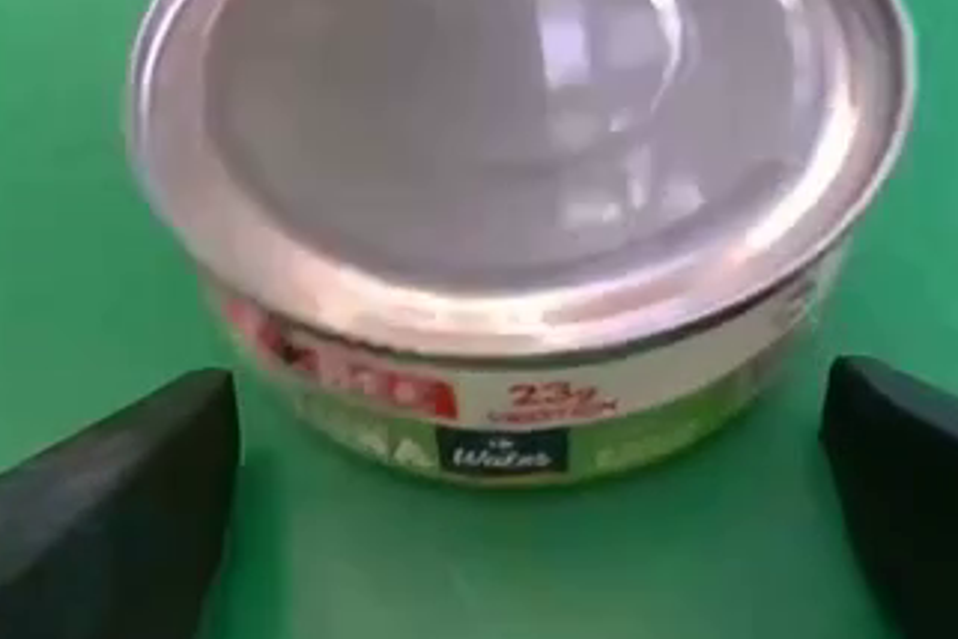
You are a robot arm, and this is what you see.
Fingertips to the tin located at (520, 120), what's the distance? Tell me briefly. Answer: The tin located at (520, 120) is located 3.2 centimeters from the end effector's fingertips.
